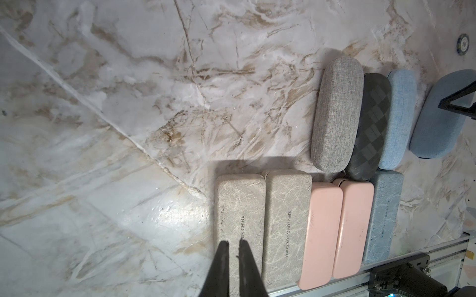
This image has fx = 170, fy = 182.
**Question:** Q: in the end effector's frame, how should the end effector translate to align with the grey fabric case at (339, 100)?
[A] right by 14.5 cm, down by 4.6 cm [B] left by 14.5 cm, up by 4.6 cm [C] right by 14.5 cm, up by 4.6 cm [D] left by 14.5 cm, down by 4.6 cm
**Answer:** [C]

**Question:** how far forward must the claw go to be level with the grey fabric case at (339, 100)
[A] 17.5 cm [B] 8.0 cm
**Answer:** [A]

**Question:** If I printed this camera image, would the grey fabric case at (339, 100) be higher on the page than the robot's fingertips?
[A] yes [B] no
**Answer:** [A]

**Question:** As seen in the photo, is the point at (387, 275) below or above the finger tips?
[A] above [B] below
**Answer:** [B]

